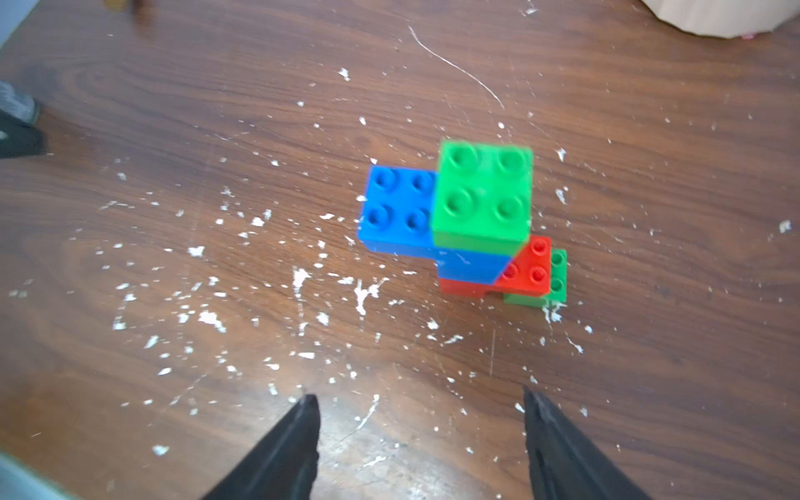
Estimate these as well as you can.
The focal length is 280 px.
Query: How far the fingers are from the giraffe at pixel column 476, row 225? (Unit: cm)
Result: 6 cm
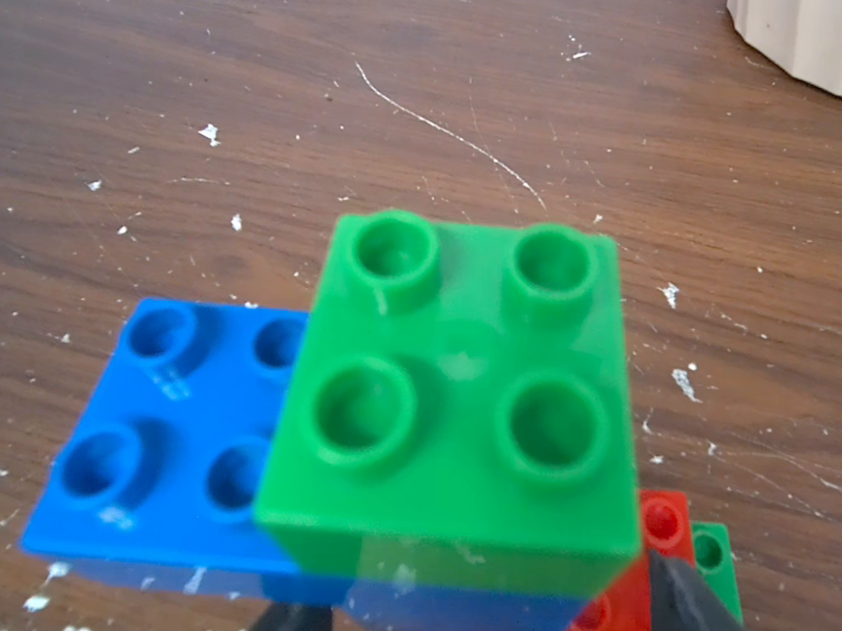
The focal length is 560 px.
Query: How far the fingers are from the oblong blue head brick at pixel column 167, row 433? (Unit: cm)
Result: 6 cm
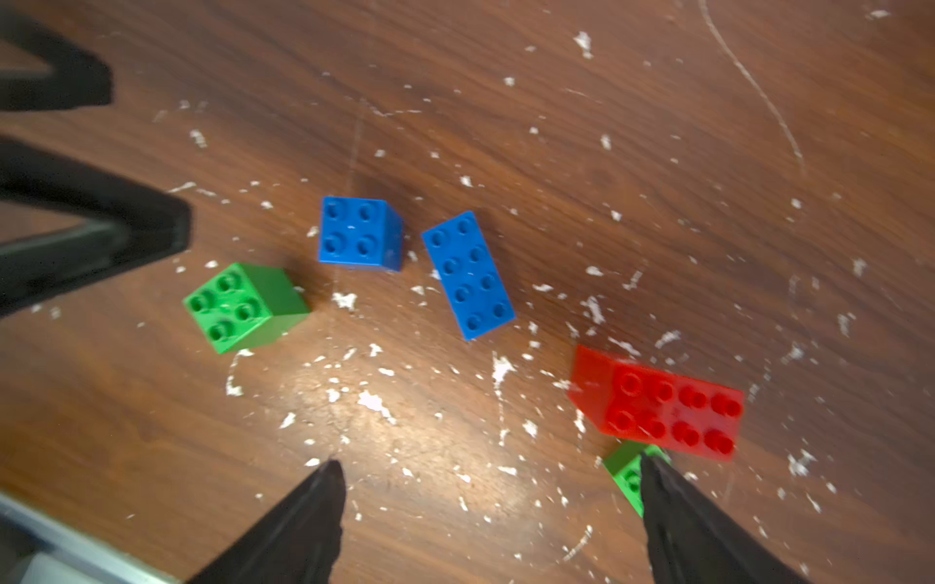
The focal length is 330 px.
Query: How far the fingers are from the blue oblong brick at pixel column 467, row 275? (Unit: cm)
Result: 11 cm
